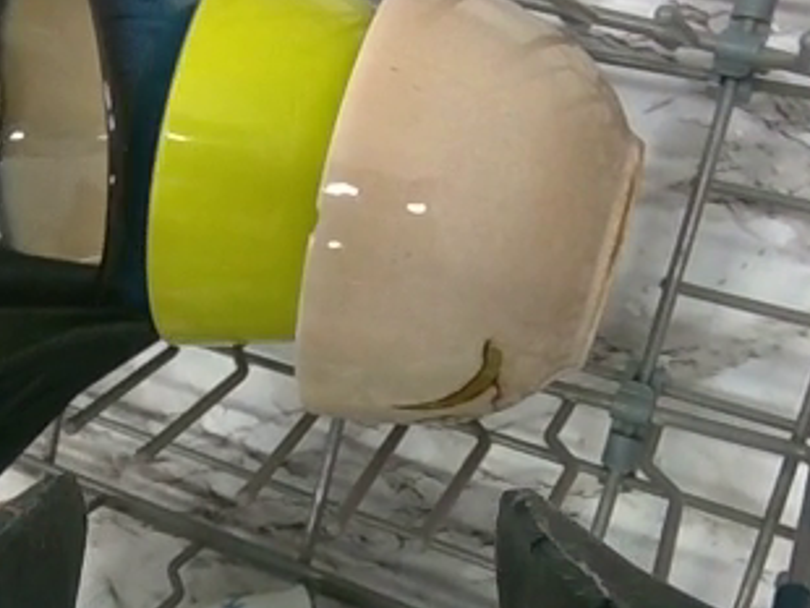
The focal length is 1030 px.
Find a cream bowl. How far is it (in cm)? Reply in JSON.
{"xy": [482, 176], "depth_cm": 21.5}
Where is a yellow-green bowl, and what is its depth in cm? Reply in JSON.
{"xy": [273, 43], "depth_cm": 24.6}
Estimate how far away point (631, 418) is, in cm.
29.3
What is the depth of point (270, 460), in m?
0.38
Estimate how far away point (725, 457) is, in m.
0.32
